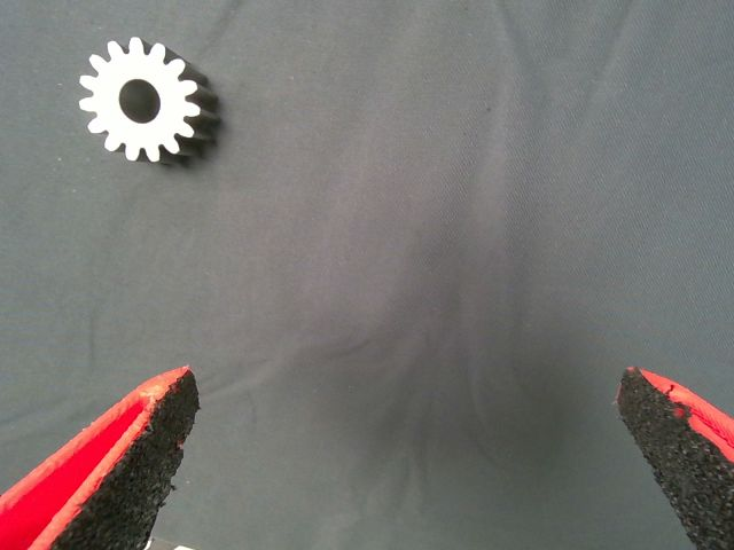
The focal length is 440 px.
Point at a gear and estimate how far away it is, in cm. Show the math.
Pixel: (151, 102)
Endpoints: (148, 45), (148, 158)
Span in the image = 158 - 45 = 113 px
Real span ≈ 4.0 cm
Distance = focal length · real span / span in the image = 440 · 4.0 / 113 = 15.6 cm
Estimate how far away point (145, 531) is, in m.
0.078
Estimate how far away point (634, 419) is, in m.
0.090
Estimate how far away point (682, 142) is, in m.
0.189
